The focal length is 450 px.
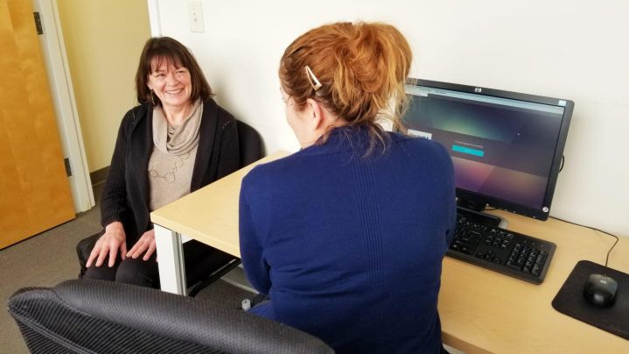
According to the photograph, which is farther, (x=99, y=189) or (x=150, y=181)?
(x=99, y=189)

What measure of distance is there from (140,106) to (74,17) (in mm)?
1426

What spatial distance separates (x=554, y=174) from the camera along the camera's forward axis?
1184 millimetres

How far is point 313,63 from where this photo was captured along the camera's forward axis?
0.82 meters

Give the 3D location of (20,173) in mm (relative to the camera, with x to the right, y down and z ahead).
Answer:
(-1564, -16, 2414)

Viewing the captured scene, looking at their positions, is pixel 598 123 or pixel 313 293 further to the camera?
pixel 598 123

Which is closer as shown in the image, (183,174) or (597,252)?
(597,252)

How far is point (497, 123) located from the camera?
1233 millimetres

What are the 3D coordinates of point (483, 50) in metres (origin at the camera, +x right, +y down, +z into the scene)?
(0.49, -0.37, 1.32)

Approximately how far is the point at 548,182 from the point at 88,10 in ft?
9.17

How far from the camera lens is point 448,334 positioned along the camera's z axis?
0.94 m

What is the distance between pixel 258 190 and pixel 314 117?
19 centimetres

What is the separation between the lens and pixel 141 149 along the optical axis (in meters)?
1.72

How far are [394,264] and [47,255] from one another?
7.36 feet

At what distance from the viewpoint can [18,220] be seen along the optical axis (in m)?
2.46

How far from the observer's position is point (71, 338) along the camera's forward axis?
484mm

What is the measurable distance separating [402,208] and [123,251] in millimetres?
1253

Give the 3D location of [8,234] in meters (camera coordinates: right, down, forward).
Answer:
(-1.64, 0.31, 2.43)

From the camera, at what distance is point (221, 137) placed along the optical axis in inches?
68.8

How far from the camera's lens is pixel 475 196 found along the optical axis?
133cm

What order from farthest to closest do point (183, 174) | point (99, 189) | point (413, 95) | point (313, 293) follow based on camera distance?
1. point (99, 189)
2. point (183, 174)
3. point (413, 95)
4. point (313, 293)

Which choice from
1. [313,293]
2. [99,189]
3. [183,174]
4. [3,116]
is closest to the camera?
[313,293]

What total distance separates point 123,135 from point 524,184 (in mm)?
1437
